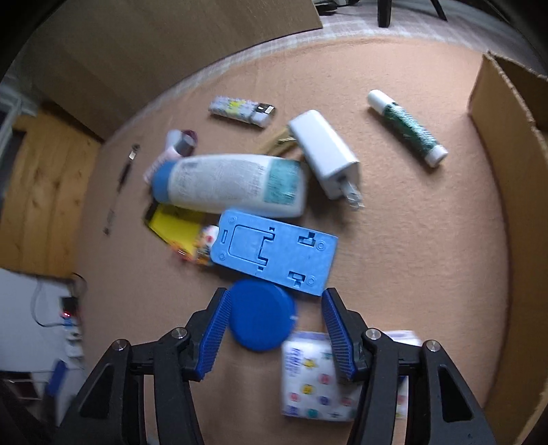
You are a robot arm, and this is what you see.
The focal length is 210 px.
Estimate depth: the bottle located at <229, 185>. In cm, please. approx. 13.8cm
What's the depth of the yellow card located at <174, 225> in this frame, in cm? approx. 18.8cm
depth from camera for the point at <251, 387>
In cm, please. approx. 12.5cm
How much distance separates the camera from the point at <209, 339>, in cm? approx. 7.7cm
